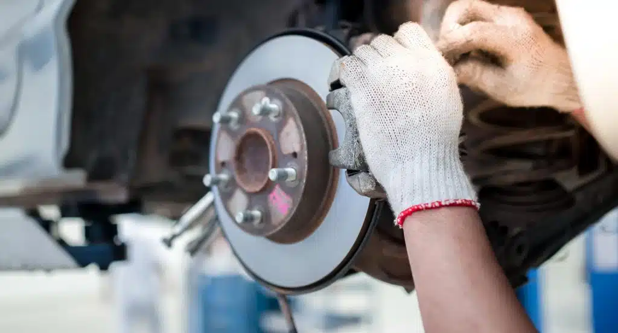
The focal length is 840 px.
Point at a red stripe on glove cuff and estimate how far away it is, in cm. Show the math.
Position in the image: (434, 207)
Endpoints: (396, 216), (477, 202)
Size in pixels = sqrt((477 - 396)^2 + (216 - 202)^2) = 82 px
True size ≈ 7.4 cm
Depth = focal length * true size / size in pixels = 840 * 7.4 / 82 = 75.8 cm
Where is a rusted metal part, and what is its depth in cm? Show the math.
Position in the image: (279, 151)
Endpoints: (278, 81), (280, 241)
Size in pixels = sqrt((280 - 278)^2 + (241 - 81)^2) = 160 px
True size ≈ 17.7 cm
Depth = focal length * true size / size in pixels = 840 * 17.7 / 160 = 92.9 cm
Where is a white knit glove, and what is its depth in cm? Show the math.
Position in the image: (408, 121)
Endpoints: (384, 35), (434, 206)
Size in pixels = sqrt((434 - 384)^2 + (206 - 35)^2) = 178 px
True size ≈ 16.8 cm
Depth = focal length * true size / size in pixels = 840 * 16.8 / 178 = 79.3 cm
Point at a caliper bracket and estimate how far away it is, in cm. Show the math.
Position in the image: (350, 142)
Endpoints: (335, 61), (364, 195)
Size in pixels = sqrt((364 - 335)^2 + (195 - 61)^2) = 137 px
True size ≈ 13.6 cm
Depth = focal length * true size / size in pixels = 840 * 13.6 / 137 = 83.4 cm
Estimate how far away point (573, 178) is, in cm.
110.9
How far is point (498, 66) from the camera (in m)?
0.847
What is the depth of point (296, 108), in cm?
89.8
